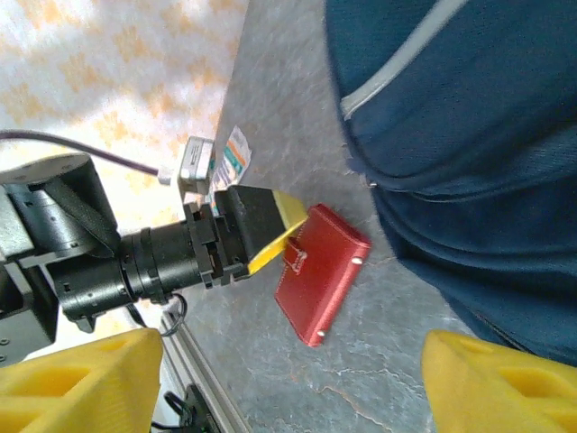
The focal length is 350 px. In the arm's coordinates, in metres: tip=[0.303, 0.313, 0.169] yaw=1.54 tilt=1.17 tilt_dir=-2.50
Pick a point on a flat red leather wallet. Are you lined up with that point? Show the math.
Flat red leather wallet: pixel (319, 284)
Going straight down, the gripper lands at: (545, 342)
Offset right in the image ≈ -0.151 m
Offset up in the image ≈ 0.046 m
Image right, in the arm's axes = (cos(yaw), sin(yaw)) = (cos(1.54), sin(1.54)) = (0.031, 1.000)
Image up, in the arm's axes = (-sin(yaw), cos(yaw)) = (-1.000, 0.031)
Move = offset right · image right + offset up · image up = -0.151 · (0.031, 1.000) + 0.046 · (-1.000, 0.031) = (-0.051, -0.150) m
Target = tip + move = (0.303, 0.313) + (-0.051, -0.150) = (0.252, 0.163) m
Length of the move = √((-0.051)² + (-0.150)²) = 0.158 m
Lined up (within 0.02 m)? 0.158 ≥ 0.02, so no
